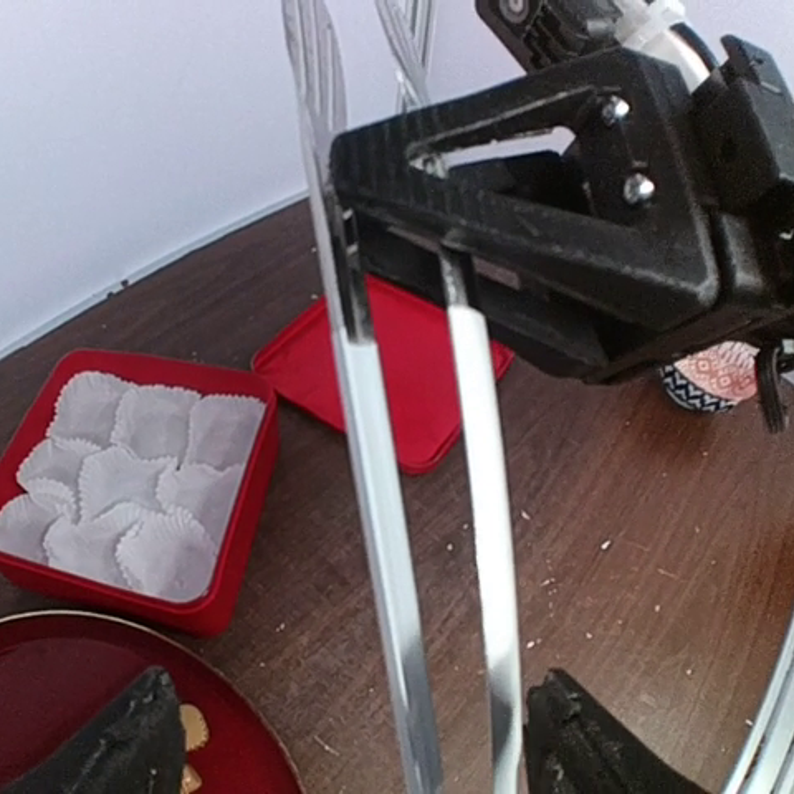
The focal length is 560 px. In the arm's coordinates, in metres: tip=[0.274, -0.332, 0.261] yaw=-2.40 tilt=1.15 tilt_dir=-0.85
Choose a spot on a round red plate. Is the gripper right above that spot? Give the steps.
Round red plate: pixel (23, 679)
Going straight down, the gripper lands at: (332, 785)
Gap right in the picture ≈ -0.206 m
Gap up in the picture ≈ 0.043 m
Picture right, in the arm's axes = (cos(yaw), sin(yaw)) = (cos(-2.40), sin(-2.40)) = (-0.737, -0.675)
Picture up, in the arm's axes = (-sin(yaw), cos(yaw)) = (0.675, -0.737)
Move = gap right × picture right + gap up × picture up = -0.206 × (-0.737, -0.675) + 0.043 × (0.675, -0.737) = (0.181, 0.107) m
Target = tip + move = (0.274, -0.332) + (0.181, 0.107) = (0.455, -0.225) m
Length of the move = √(0.181² + 0.107²) = 0.210 m
Lined up (within 0.02 m)? 0.210 ≥ 0.02, so no
